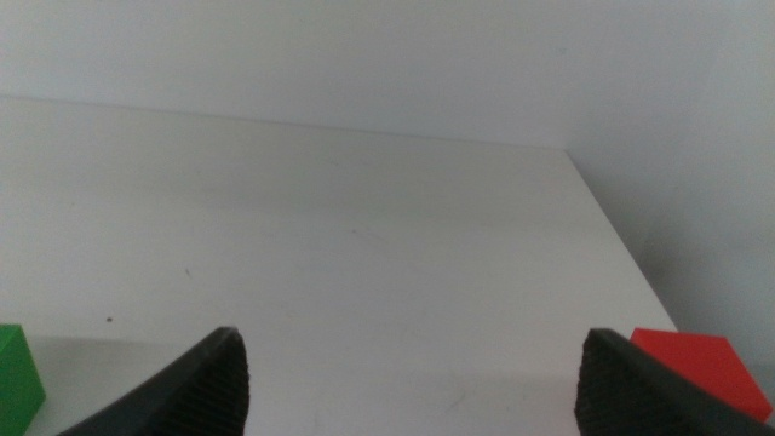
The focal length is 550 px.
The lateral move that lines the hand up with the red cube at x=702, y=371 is 151 mm right.
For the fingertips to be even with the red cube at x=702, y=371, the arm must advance 133 mm.
